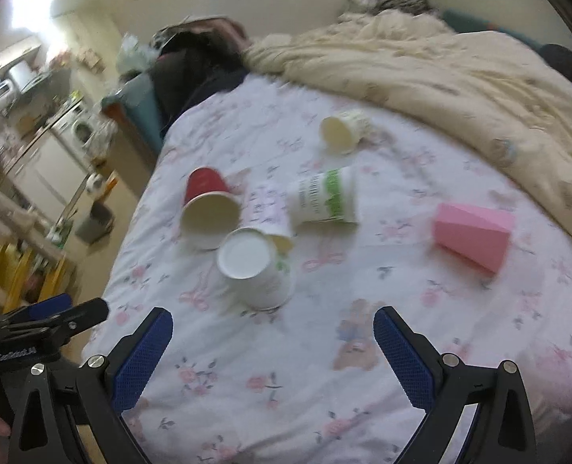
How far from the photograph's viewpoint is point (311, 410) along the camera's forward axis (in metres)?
0.181

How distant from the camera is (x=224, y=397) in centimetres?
20.6

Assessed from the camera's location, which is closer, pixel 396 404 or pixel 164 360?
pixel 396 404

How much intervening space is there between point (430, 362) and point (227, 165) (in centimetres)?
45.5

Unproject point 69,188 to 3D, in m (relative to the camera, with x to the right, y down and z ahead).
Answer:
(-2.222, -0.481, 1.772)

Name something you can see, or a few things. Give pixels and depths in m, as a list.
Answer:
- patterned white cup (268,213): 0.264 m
- green-banded white cup (326,197): 0.272 m
- pink cup (472,235): 0.208 m
- red cup (209,208): 0.300 m
- cream cup (342,132): 0.375 m

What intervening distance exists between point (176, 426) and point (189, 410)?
0.025 m

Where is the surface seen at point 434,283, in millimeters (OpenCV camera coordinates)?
(166, 56, 234)

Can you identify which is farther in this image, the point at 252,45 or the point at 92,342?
the point at 252,45

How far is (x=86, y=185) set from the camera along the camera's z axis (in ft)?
6.503

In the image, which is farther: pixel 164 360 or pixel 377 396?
pixel 164 360

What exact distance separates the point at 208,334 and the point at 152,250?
0.180 m

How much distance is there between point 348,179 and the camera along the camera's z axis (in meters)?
0.265

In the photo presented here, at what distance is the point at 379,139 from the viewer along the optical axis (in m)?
0.405

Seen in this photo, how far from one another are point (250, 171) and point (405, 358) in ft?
1.302

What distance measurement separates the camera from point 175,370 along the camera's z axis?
0.228 m

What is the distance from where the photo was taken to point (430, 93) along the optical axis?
352 mm

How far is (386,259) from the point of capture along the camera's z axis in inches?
10.59
